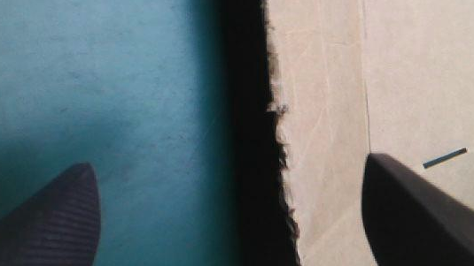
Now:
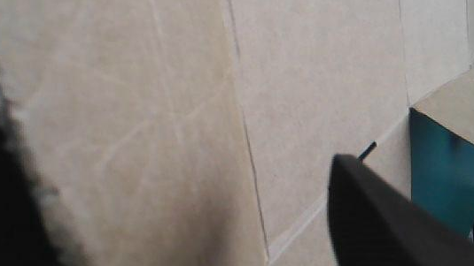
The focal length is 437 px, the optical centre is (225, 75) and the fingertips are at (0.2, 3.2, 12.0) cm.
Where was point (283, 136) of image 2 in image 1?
[391, 107]
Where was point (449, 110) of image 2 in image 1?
out of view
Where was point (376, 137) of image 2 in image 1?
[468, 145]
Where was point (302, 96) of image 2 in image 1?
[407, 84]
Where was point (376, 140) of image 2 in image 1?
[467, 148]
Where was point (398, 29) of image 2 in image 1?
out of view
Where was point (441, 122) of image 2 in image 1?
out of view
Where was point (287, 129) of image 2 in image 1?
[394, 103]
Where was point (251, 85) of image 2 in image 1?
[372, 60]
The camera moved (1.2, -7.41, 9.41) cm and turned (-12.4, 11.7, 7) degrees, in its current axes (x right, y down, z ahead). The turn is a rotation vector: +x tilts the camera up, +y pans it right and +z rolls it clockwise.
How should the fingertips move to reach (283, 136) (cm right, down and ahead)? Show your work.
Same point in image 1: (391, 107)
Lens distortion: small
Corrected for the turn = (391, 107) rotated by (12.4, -11.7, -7) degrees = (293, -2)
Parallax in y = -2 - 136 = -138 px
Pixels from centre = -2 - 75 = -77 px
Depth = (focal length * move down - pixels from centre * move ahead) / parallax = (437 * (-7.41) - (-77) * 9.41) / (-138) = (-3238.17 - (-724.57)) / (-138) = -2513.6 / (-138) = 18.2 cm
Right of the camera = (x - centre x) * depth / focal length = (283 - 225) * 18.2 / 437 = 2.4 cm
Down from the camera = (y - centre y) * depth / focal length = (136 - 75) * 18.2 / 437 = 2.5 cm
From the fingertips = (right, down, depth) - fingertips = (2.4, 2.5, 18.2) - (0.2, 3.2, 12.0) = (2.2, -0.7, 6.2) cm
Between the fingers? no
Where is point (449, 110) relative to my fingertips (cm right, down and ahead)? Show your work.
Same point in image 1: out of view, so can't triangulate
Depth: about 31.8 cm
Right of the camera: about 16.1 cm
Down from the camera: about 2.6 cm
From the fingertips = (right, down, depth) - fingertips = (16.1, 2.6, 31.8) - (0.2, 3.2, 12.0) = (15.9, -0.6, 19.8) cm
Between the fingers? no
